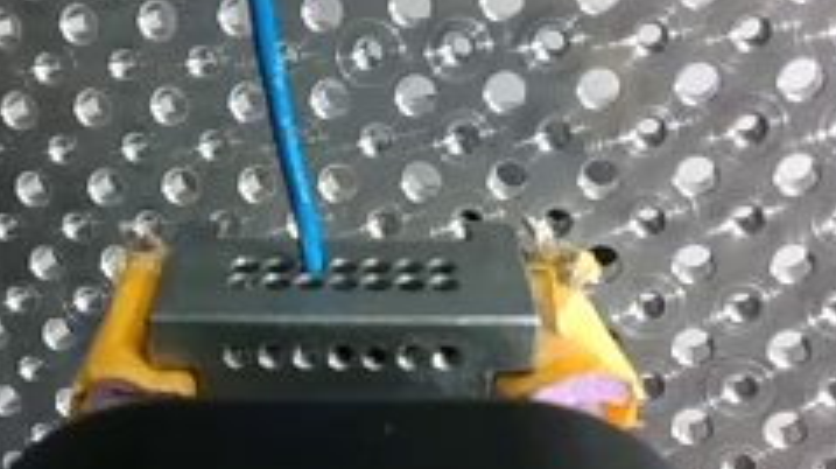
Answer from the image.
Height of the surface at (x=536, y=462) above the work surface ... 16cm
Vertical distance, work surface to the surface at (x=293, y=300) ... 13cm
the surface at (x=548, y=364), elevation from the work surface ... 12cm
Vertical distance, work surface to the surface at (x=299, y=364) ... 13cm
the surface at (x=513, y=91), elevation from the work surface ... 0cm
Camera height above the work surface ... 23cm
